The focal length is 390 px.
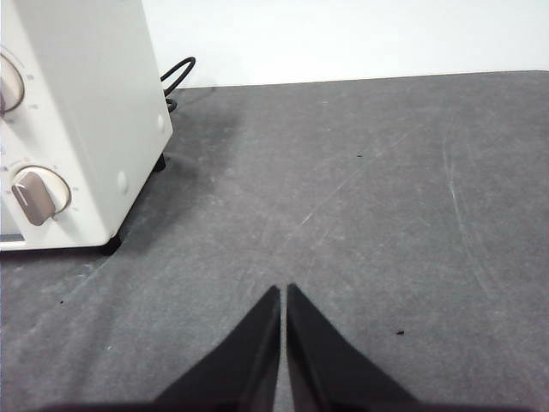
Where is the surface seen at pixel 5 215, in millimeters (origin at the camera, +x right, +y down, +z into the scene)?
(-199, 8, 280)

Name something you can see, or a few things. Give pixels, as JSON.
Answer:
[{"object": "black cable", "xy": [184, 75]}]

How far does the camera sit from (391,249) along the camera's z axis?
31.0 centimetres

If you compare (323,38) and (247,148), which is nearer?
(247,148)

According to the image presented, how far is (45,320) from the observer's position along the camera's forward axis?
270mm

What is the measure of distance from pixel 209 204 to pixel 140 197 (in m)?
0.076

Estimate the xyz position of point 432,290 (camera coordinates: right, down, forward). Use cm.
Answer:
(10.6, 6.0, 27.2)

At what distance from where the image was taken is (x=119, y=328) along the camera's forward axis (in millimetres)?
261

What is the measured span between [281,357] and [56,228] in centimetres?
18.5

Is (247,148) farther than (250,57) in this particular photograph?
No

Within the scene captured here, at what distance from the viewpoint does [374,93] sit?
2.004 feet

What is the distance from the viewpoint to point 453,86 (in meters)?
0.616

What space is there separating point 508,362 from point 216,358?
213mm

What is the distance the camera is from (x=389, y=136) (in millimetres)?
484

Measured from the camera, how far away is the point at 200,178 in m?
0.424

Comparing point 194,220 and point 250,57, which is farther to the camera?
point 250,57

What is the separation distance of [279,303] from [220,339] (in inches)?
6.20

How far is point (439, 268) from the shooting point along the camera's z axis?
29.0 cm
